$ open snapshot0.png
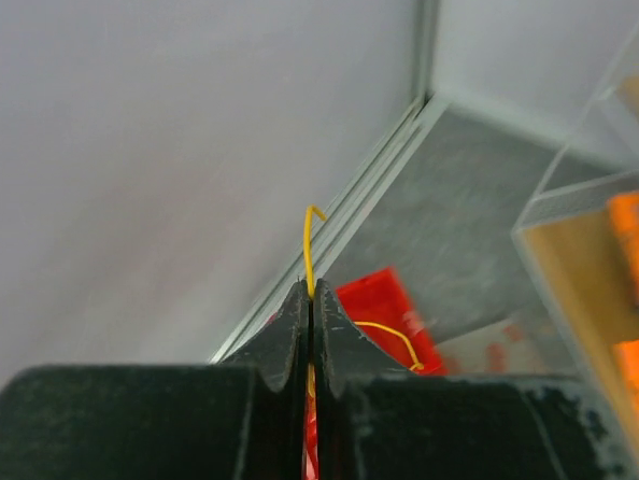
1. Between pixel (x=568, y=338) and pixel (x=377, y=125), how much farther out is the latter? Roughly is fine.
around 18 cm
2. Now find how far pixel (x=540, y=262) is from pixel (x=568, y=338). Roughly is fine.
around 9 cm
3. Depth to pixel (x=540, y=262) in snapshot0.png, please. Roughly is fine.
around 52 cm
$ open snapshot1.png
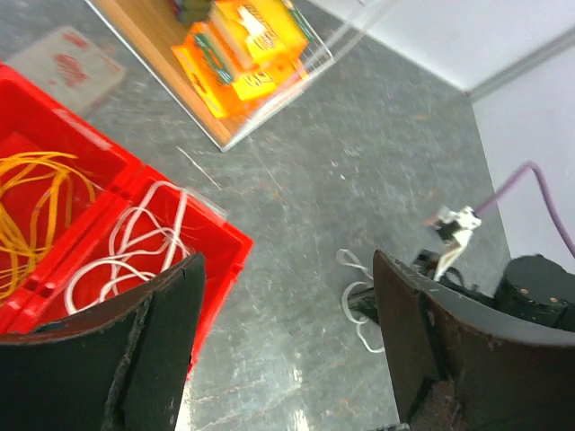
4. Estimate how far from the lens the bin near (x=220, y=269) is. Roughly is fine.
around 33 cm
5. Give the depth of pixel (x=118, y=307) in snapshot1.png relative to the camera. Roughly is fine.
around 9 cm
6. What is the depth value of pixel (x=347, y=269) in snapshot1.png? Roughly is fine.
around 50 cm
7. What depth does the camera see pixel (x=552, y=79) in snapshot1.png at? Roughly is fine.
around 82 cm
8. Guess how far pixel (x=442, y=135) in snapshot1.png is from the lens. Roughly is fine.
around 78 cm
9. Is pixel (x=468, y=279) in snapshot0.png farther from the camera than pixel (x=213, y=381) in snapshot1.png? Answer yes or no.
yes
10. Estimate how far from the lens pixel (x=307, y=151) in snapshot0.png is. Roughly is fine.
around 53 cm
